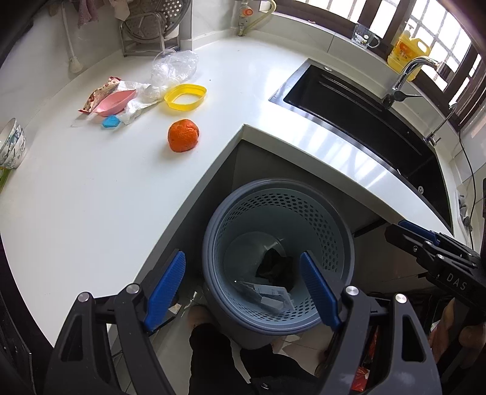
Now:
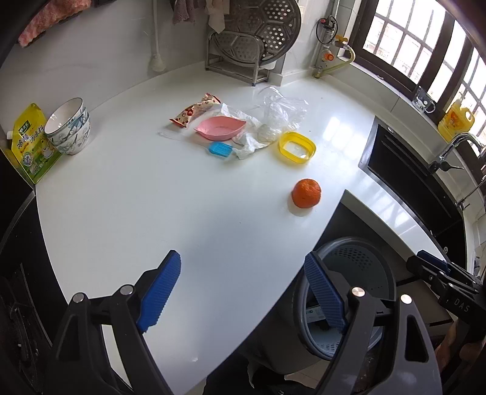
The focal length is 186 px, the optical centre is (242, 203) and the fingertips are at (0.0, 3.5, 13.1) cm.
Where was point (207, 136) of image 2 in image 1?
[101, 113]
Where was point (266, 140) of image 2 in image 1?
[152, 99]
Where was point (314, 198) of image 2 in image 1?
[185, 137]
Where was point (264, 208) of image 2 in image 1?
[140, 162]
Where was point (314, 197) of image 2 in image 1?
[184, 135]
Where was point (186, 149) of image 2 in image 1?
[87, 131]
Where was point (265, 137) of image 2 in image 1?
[150, 97]
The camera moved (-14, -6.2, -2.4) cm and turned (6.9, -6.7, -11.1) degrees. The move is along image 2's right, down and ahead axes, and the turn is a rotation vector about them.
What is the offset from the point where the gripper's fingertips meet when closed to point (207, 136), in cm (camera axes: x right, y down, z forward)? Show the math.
Match in image 1: (101, 113)
Lens distortion: too large to triangulate
Depth by eye ~ 32.6 cm
Right of the camera ~ -6.5 cm
Down from the camera ~ -12.5 cm
Offset = (right, down, depth) - fingertips = (-6.5, -12.5, 32.6) - (0.0, 3.5, 13.1) = (-6.5, -16.0, 19.5) cm
Between the fingers? no
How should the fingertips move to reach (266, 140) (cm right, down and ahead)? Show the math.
Match in image 1: (152, 99)
Lens distortion: too large to triangulate
Depth by eye ~ 33.6 cm
Right of the camera ~ 4.5 cm
Down from the camera ~ -12.0 cm
Offset = (right, down, depth) - fingertips = (4.5, -12.0, 33.6) - (0.0, 3.5, 13.1) = (4.5, -15.5, 20.5) cm
Between the fingers? no
